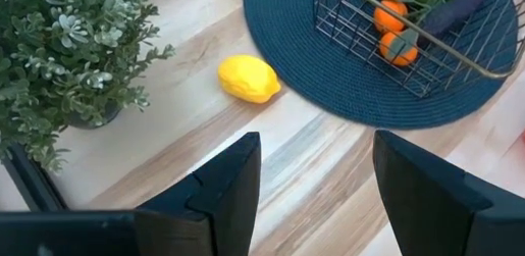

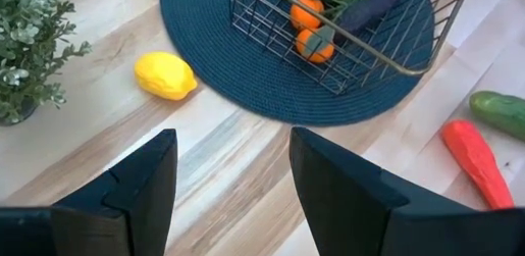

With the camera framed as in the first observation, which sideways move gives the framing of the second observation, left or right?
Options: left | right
right
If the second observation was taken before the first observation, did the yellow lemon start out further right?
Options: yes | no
no
